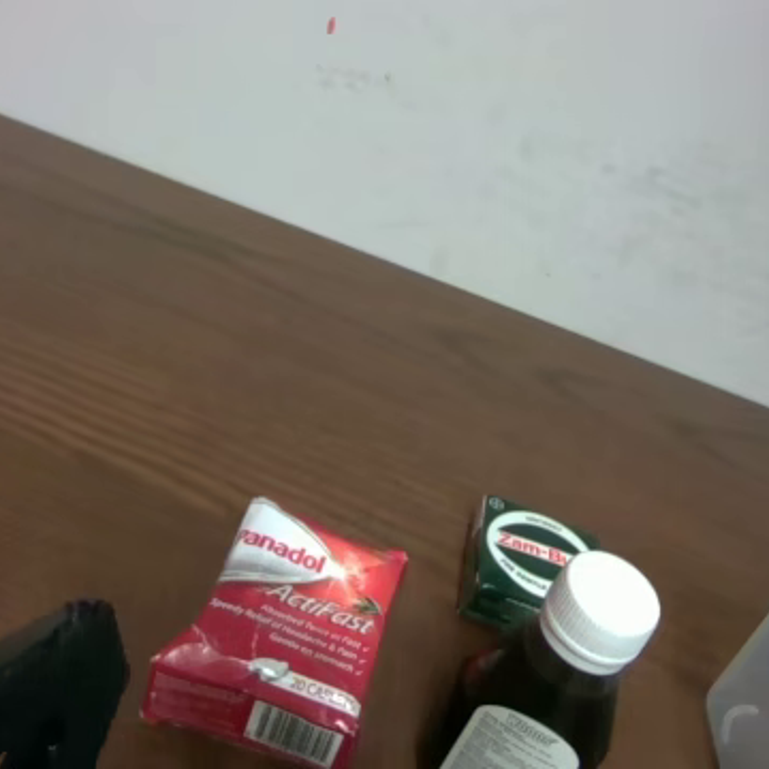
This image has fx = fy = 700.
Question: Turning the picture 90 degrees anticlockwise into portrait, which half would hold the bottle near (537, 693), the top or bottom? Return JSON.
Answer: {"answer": "top"}

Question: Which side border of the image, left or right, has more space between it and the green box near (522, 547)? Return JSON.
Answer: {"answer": "left"}

